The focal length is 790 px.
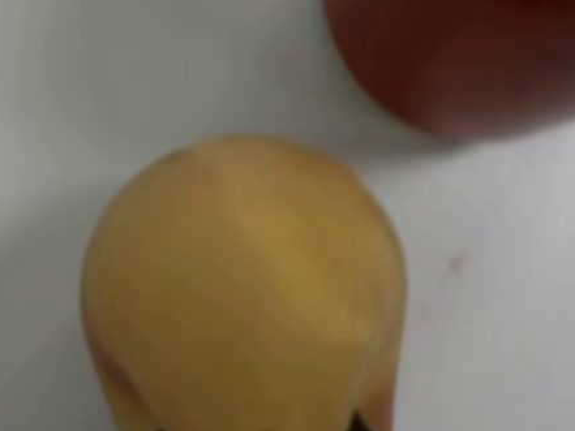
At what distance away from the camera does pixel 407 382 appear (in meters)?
0.159

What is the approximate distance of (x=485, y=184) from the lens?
16.3cm

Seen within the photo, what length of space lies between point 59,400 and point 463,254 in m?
0.084

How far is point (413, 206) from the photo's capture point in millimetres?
159

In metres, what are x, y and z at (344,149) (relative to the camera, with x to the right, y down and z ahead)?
(0.011, -0.013, 0.157)

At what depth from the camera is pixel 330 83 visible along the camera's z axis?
157 millimetres

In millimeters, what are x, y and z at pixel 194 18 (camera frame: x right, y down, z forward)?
(-18, -38, 153)

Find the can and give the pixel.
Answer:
(479, 20)

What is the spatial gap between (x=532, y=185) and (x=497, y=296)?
0.024 meters

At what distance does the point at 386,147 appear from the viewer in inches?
6.25

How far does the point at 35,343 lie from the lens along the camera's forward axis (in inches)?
5.70

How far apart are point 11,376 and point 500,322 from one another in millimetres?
96

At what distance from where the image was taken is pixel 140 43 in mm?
152

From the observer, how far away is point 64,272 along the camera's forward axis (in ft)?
0.480
